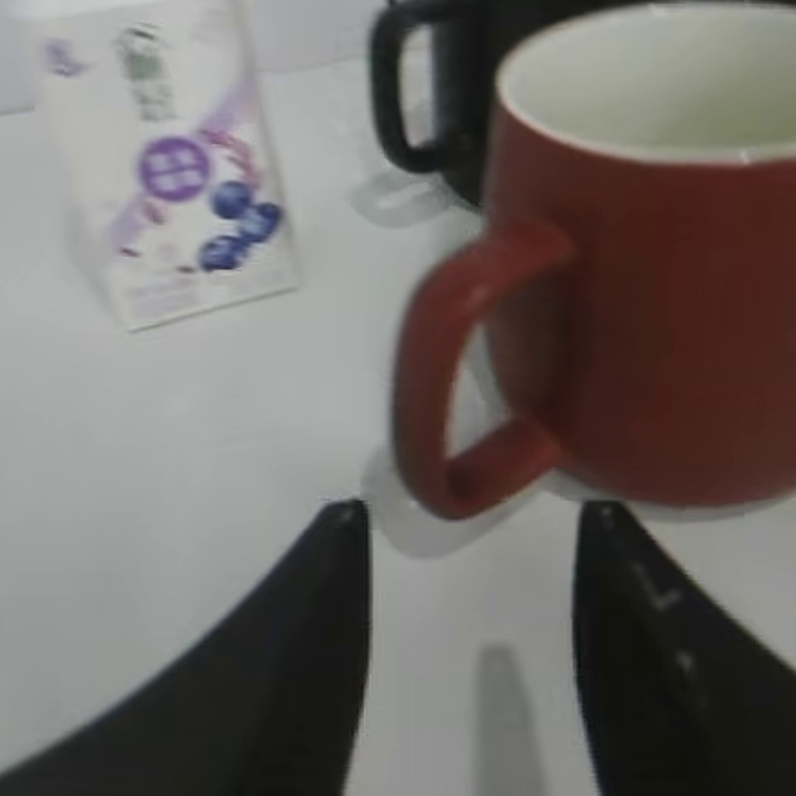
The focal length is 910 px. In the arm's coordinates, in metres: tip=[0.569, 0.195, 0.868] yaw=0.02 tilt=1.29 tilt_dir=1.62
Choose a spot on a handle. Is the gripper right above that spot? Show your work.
Handle: at (519, 252)
Going straight down, the gripper lands at: (491, 780)
Gap right in the image: about 0.010 m
Gap up in the image: about 0.063 m
Image right, in the arm's axes = (cos(yaw), sin(yaw)) = (cos(0.02), sin(0.02)) = (1.000, 0.020)
Image up, in the arm's axes = (-sin(yaw), cos(yaw)) = (-0.020, 1.000)
Move = gap right * image right + gap up * image up = 0.010 * (1.000, 0.020) + 0.063 * (-0.020, 1.000) = (0.009, 0.063) m
Target = tip + move = (0.569, 0.195) + (0.009, 0.063) = (0.578, 0.258) m
Distance to move = sqrt(0.009^2 + 0.063^2) = 0.064 m
Lined up (within 0.02 m)? 0.064 >= 0.02, so no
